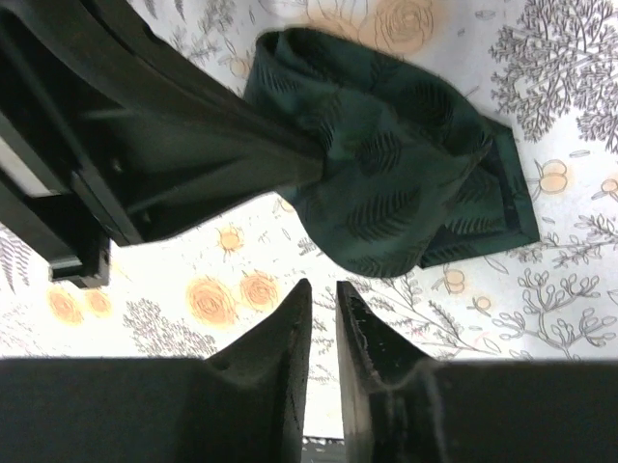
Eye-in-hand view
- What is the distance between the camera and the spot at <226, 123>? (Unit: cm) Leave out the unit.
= 14.3
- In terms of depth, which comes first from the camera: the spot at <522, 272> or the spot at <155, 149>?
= spot at <155, 149>
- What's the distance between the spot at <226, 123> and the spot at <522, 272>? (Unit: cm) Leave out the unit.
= 15.8
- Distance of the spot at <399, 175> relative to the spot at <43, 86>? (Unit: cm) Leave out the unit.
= 11.1
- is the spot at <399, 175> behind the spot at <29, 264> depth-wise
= no
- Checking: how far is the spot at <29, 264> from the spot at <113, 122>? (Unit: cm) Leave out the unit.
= 27.9
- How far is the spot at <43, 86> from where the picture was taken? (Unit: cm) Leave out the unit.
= 10.3
